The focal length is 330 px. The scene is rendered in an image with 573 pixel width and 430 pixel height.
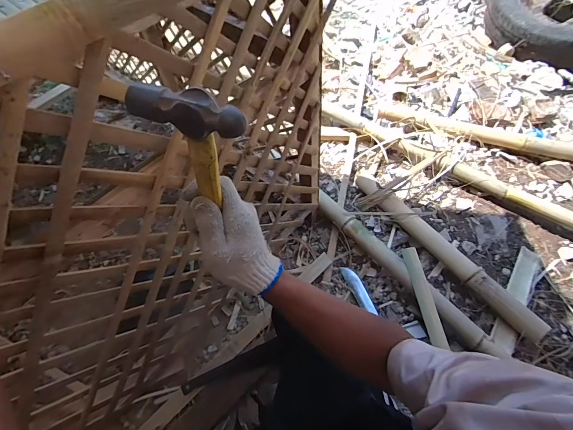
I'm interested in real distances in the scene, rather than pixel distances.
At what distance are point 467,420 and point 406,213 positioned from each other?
76.5 cm

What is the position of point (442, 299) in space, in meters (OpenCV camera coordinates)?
(0.394, 0.213, 0.830)

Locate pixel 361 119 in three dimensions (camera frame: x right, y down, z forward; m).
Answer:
(0.262, -0.334, 1.142)

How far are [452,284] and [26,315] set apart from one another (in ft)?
3.045

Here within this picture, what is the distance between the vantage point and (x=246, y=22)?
0.440m

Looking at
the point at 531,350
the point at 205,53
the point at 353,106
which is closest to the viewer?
the point at 205,53

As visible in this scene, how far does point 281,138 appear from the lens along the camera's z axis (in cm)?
64.5

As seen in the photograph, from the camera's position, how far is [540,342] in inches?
33.02

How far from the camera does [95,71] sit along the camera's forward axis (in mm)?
328

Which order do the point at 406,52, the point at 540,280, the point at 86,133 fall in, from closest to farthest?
the point at 86,133, the point at 540,280, the point at 406,52

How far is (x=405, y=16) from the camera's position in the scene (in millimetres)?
1621

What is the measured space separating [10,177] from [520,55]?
173.9 centimetres

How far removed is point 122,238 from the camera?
0.504 m

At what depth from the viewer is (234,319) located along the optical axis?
919mm

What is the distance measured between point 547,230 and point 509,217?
110 mm

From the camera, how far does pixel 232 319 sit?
0.919m

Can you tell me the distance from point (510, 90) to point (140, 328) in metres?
1.441

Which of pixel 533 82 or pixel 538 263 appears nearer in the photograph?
pixel 538 263

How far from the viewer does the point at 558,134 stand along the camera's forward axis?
120.5cm

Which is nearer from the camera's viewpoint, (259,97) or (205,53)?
(205,53)

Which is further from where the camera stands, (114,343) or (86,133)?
(114,343)

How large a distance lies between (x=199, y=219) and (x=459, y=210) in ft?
3.089

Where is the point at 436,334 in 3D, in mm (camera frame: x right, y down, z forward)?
(367, 290, 804)
